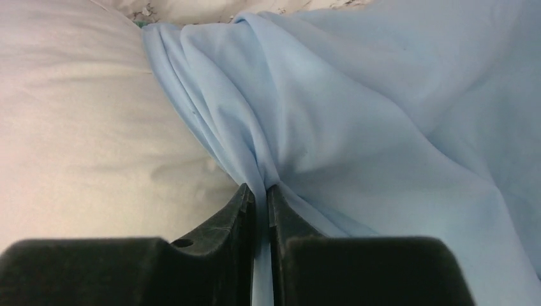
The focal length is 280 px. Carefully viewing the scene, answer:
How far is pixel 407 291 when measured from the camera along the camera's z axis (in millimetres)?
30

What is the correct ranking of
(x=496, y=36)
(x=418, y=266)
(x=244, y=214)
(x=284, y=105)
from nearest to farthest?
(x=418, y=266)
(x=244, y=214)
(x=284, y=105)
(x=496, y=36)

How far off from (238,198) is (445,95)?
17.2 centimetres

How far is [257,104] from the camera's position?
17.7cm

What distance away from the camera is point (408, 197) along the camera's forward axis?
0.581 ft

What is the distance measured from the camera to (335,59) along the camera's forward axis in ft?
0.618

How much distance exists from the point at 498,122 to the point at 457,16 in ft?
0.286

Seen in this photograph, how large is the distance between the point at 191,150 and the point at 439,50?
0.193 meters

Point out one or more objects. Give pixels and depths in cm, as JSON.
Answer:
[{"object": "limp pillowcase", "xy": [383, 127], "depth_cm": 17.5}]

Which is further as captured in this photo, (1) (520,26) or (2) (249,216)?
(1) (520,26)

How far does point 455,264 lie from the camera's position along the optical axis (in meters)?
0.032

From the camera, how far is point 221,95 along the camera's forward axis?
17.0cm

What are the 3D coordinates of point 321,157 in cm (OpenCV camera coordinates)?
(3.0, 0.2, 17.0)

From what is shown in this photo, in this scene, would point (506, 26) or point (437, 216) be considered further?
point (506, 26)

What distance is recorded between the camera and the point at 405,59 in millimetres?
200

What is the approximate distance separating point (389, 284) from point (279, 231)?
55 millimetres

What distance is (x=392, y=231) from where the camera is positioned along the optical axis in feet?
0.565

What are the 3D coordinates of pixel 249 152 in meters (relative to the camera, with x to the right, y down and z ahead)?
(-0.013, -0.002, 0.161)
